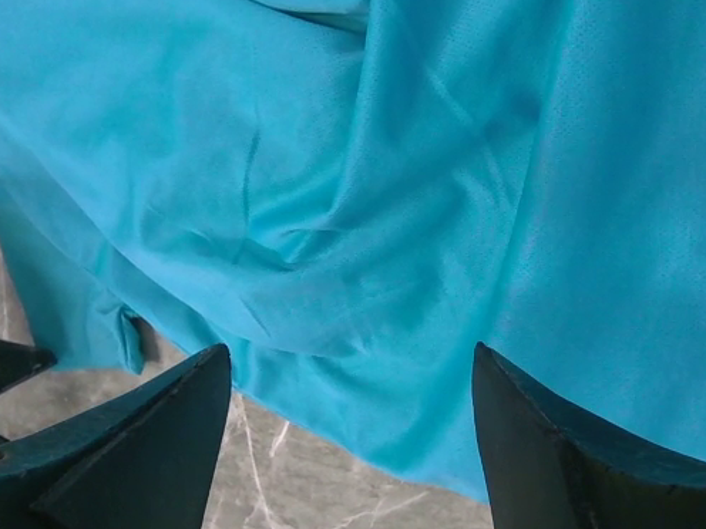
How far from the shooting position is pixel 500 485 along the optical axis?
11.3cm

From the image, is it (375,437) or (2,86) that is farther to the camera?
(2,86)

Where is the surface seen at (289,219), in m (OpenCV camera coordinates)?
(-0.029, -0.020, 0.257)

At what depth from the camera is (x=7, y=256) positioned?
441 millimetres

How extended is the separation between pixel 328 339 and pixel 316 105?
110 millimetres

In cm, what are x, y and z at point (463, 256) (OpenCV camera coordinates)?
(4.8, -0.3, 24.4)

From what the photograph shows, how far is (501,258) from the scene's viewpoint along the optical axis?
0.235 meters

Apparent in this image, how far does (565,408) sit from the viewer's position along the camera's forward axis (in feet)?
0.318

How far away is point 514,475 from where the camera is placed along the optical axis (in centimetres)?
10.2

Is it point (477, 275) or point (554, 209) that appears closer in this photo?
point (554, 209)

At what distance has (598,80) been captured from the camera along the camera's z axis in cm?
18.6

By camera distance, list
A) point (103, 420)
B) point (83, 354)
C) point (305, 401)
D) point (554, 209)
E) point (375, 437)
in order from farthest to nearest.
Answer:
point (83, 354)
point (305, 401)
point (375, 437)
point (554, 209)
point (103, 420)

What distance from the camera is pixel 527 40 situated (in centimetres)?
20.1

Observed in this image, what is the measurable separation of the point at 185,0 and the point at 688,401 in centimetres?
27.0

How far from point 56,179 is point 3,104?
0.058 metres

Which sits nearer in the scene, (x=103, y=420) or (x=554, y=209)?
(x=103, y=420)

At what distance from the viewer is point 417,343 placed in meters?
0.265

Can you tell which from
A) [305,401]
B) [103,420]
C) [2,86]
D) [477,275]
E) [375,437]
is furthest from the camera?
[2,86]

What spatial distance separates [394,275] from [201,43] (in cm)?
13.4

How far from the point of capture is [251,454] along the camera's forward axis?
362 millimetres

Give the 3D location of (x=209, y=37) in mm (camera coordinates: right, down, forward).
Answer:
(-63, -99, 250)

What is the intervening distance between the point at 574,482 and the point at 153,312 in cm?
32.0

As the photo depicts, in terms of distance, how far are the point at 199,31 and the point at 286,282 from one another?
0.117 m
